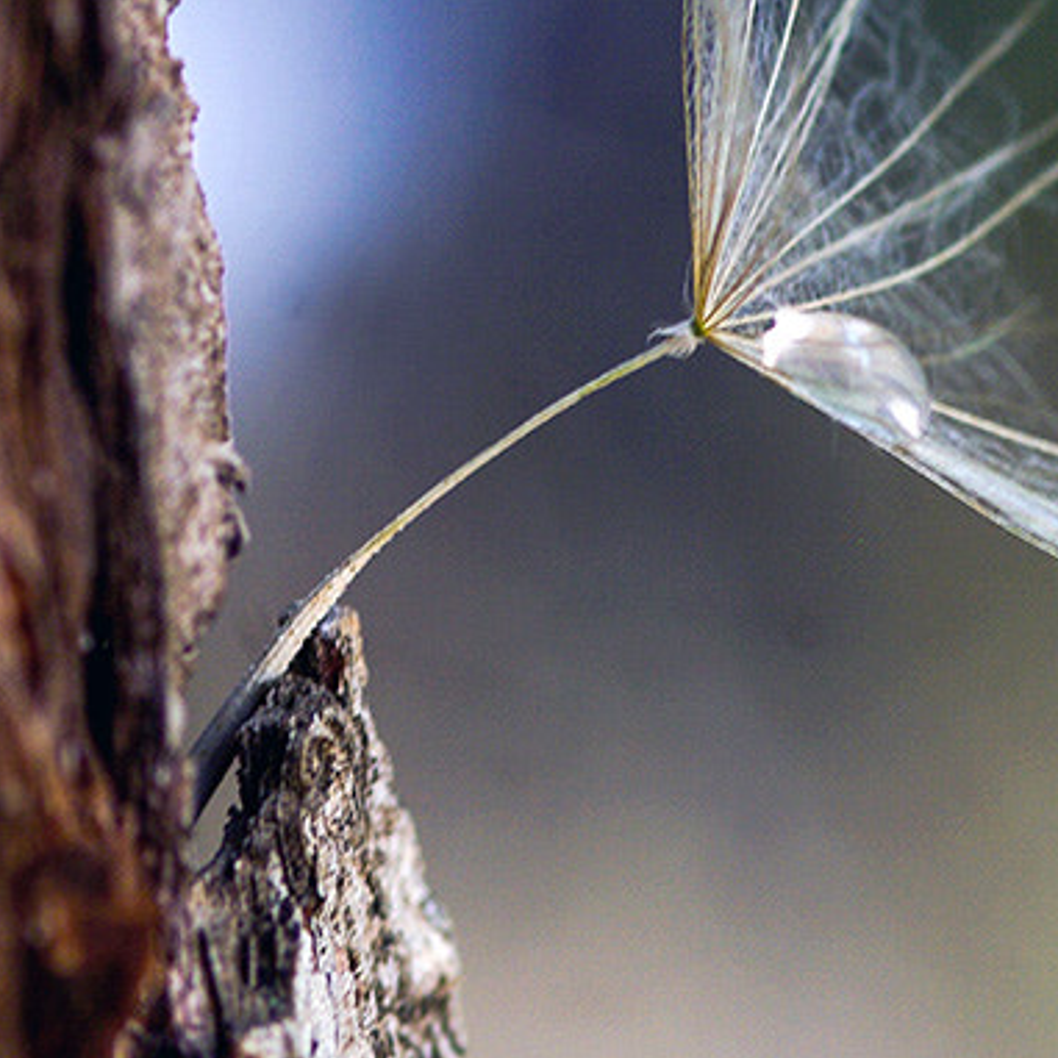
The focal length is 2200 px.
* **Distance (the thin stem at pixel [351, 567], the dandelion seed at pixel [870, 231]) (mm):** 16
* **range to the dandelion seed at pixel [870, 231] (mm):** 51
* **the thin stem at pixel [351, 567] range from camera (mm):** 40
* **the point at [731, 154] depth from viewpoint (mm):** 46
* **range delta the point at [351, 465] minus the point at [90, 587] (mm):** 38
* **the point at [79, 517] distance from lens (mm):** 30
